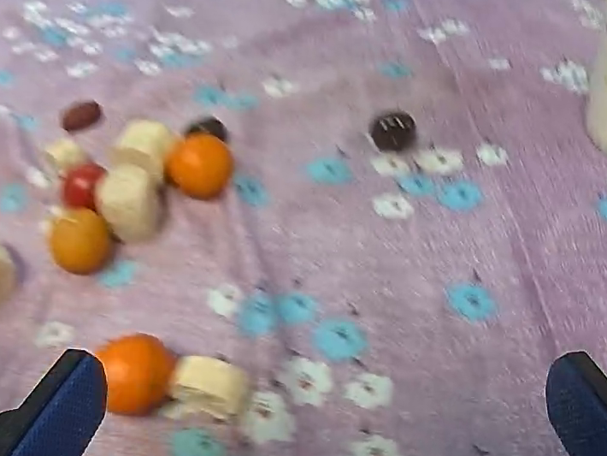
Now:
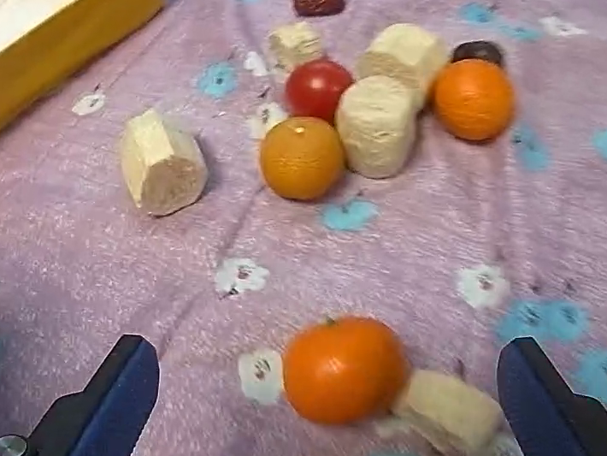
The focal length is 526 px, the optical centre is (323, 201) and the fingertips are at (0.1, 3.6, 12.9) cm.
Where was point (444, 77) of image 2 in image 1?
[174, 155]
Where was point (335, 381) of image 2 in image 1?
[122, 380]
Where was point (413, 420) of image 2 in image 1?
[193, 400]
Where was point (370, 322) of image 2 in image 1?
[139, 335]
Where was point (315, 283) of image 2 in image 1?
[106, 326]
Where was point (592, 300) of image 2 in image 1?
[318, 287]
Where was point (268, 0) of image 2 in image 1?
[43, 124]
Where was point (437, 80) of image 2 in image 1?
[170, 159]
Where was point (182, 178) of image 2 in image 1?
[0, 275]
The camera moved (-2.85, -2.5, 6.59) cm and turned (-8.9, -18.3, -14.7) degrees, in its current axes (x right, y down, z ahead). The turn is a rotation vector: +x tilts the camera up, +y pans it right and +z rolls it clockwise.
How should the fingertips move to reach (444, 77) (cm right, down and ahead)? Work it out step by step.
Same point in image 1: (174, 155)
Lens distortion: too large to triangulate
Depth by eye ~ 21.0 cm
Right of the camera ~ 5.0 cm
Down from the camera ~ -5.1 cm
From the fingertips = (right, down, depth) - fingertips = (5.0, -5.1, 21.0) - (0.1, 3.6, 12.9) = (4.9, -8.7, 8.1) cm
Between the fingers? no
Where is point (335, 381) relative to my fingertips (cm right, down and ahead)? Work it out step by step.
Same point in image 1: (122, 380)
Lens distortion: noticeable, but triangulation still works here
With the camera's turn undone = (122, 380) rotated by (8.9, 18.3, 14.7) degrees = (277, 253)
Disparity in y = 253 - 381 = -128 px
Pixels from centre = 253 - 201 = 52 px
Depth = (focal length * move down - pixels from centre * move ahead) / disparity = (526 * (-2.5) - 52 * 6.59) / (-128) = (-1315 - 342.68) / (-128) = -1657.68 / (-128) = 13.0 cm
Right of the camera ~ 0.3 cm
Down from the camera ~ 4.7 cm
From the fingertips = (right, down, depth) - fingertips = (0.3, 4.7, 13.0) - (0.1, 3.6, 12.9) = (0.2, 1.1, 0.1) cm
Between the fingers? yes
